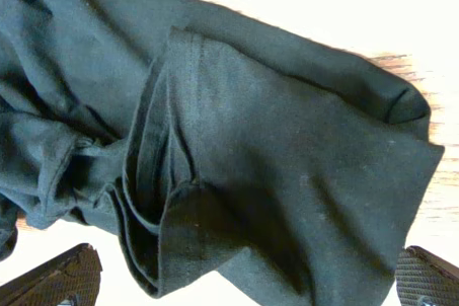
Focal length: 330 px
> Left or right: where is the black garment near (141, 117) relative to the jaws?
Left
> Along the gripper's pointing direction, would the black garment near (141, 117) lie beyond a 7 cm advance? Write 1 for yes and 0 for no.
1
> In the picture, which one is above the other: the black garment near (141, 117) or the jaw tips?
The black garment near (141, 117)
